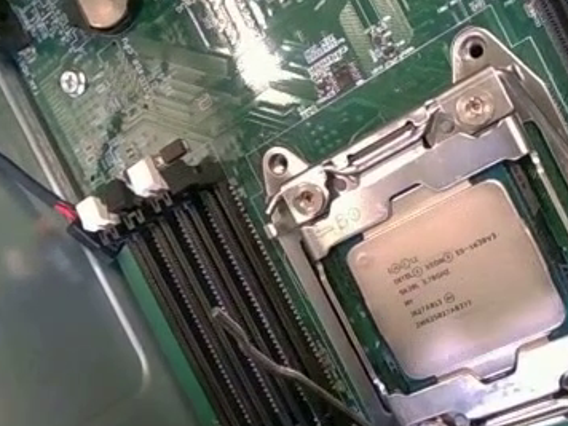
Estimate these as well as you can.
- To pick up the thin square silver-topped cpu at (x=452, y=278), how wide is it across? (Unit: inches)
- About 1.7 inches, judging by the image.
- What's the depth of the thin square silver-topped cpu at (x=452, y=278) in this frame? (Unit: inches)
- I'd estimate 5.9 inches.
